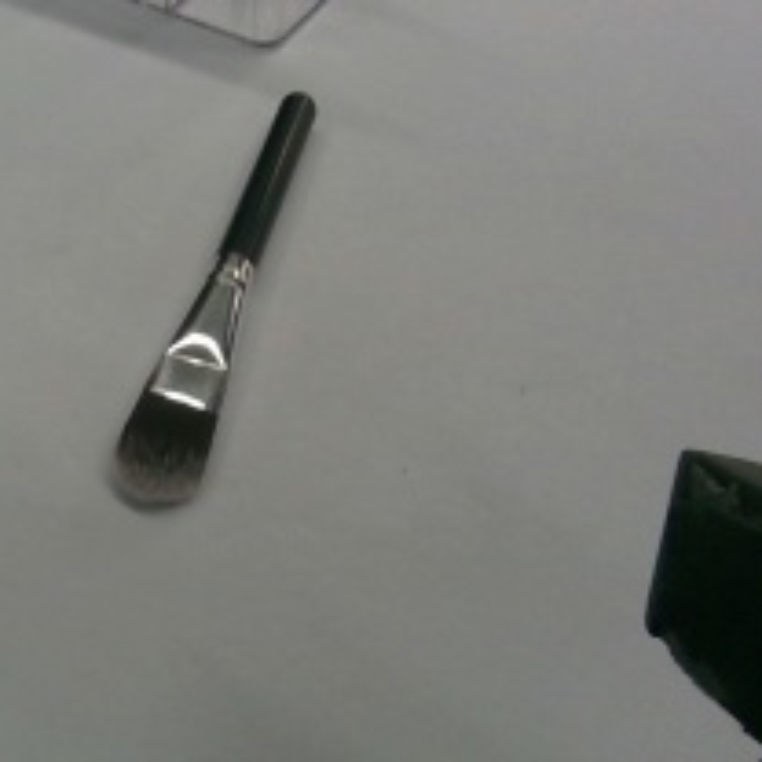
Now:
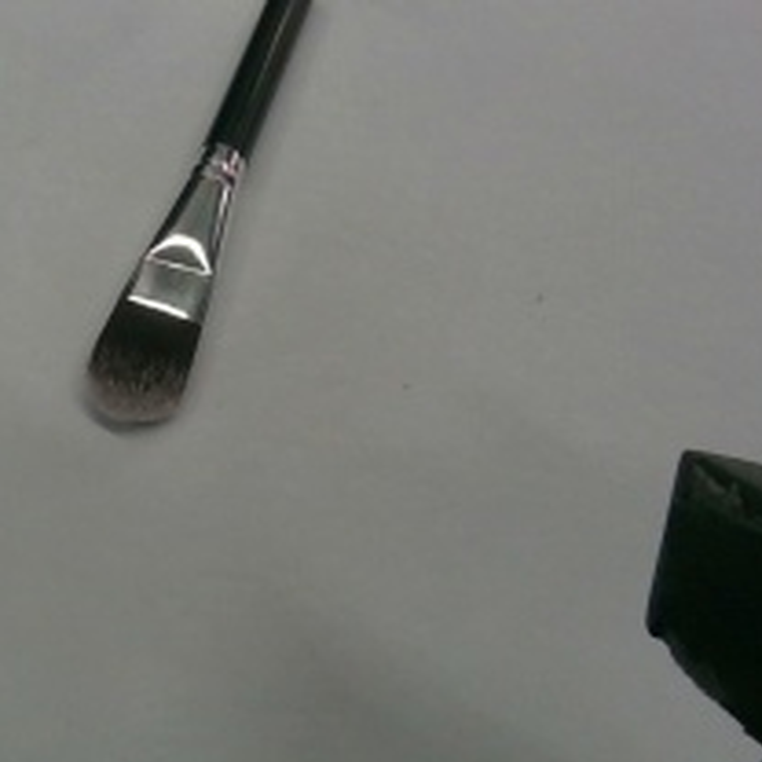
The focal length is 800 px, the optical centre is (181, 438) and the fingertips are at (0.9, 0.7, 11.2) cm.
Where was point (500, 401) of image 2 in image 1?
[491, 484]
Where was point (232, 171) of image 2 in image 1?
[243, 277]
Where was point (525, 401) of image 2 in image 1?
[515, 484]
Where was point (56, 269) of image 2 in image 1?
[85, 363]
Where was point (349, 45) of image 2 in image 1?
[346, 167]
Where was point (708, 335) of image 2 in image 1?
[680, 424]
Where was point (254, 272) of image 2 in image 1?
[264, 368]
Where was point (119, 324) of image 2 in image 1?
[143, 413]
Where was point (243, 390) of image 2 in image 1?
[256, 473]
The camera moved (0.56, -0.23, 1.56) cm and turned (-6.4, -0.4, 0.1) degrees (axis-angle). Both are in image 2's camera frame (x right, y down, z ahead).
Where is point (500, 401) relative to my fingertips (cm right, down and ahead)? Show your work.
Same point in image 1: (491, 484)
Lens distortion: small
With the camera's turn undone = (491, 484) rotated by (6.4, 0.4, -0.1) degrees = (497, 394)
Shift in y = 394 - 401 = -7 px, too small to triangulate
Estimated depth ≈ 16.6 cm
Right of the camera = (x - centre x) × depth / focal length = (500 - 181) × 16.6 / 800 = 6.6 cm
Down from the camera = (y - centre y) × depth / focal length = (401 - 438) × 16.6 / 800 = -0.8 cm
Offset = (right, down, depth) - fingertips = (6.6, -0.8, 16.6) - (0.9, 0.7, 11.2) = (5.7, -1.5, 5.4) cm
If I closed now, would that point be between the fingertips? no
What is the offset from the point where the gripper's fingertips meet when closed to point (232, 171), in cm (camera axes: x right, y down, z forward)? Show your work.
Same point in image 1: (243, 277)
Lens distortion: small
With the camera's turn undone = (243, 277) rotated by (6.4, 0.4, -0.1) degrees = (250, 181)
Shift in x = 250 - 232 = 18 px
Pixels from centre = 250 - 181 = 69 px
Depth = (focal length × move right - pixels from centre × move ahead) / shift = (800 × 0.56 - 69 × 1.56) / 18 = (448 - 107.64) / 18 = 340.36 / 18 = 18.9 cm
Right of the camera = (x - centre x) × depth / focal length = (232 - 181) × 18.9 / 800 = 1.2 cm
Down from the camera = (y - centre y) × depth / focal length = (171 - 438) × 18.9 / 800 = -6.3 cm
Offset = (right, down, depth) - fingertips = (1.2, -6.3, 18.9) - (0.9, 0.7, 11.2) = (0.3, -7.0, 7.7) cm
If I closed now, would that point be between the fingertips? no
